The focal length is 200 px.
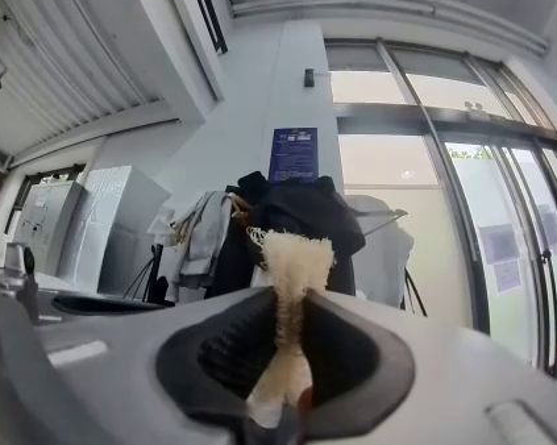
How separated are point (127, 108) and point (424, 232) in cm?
299.0

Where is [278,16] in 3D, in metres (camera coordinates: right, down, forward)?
(-0.064, -3.117, 2.061)

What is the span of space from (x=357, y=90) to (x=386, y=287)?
2.210 m

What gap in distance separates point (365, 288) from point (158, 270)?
2.911ft

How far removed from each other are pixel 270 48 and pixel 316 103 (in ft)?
4.129

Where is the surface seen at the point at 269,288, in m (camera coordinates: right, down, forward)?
(-0.005, 0.036, 0.108)

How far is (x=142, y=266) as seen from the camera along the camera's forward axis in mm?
1023

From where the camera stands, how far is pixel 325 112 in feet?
4.192

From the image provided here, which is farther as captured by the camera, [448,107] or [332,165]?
[448,107]

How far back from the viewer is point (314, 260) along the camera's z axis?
0.106m

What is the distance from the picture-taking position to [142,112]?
5.006 ft

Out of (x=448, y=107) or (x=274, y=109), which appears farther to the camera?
(x=448, y=107)

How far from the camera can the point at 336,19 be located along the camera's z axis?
197.3 centimetres

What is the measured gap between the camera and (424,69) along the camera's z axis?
1876mm

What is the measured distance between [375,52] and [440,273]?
3.206 m

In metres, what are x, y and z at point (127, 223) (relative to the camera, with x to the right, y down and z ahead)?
(-0.787, 0.027, 0.912)

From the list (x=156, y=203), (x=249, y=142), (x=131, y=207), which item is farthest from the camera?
(x=249, y=142)

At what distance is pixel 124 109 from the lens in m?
1.613

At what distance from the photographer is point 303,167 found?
1.144m

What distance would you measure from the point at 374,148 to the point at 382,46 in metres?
2.102

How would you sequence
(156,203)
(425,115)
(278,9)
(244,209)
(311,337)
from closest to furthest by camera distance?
(311,337), (244,209), (156,203), (425,115), (278,9)

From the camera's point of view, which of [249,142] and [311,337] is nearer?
[311,337]

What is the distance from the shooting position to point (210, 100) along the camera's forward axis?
1.483 meters
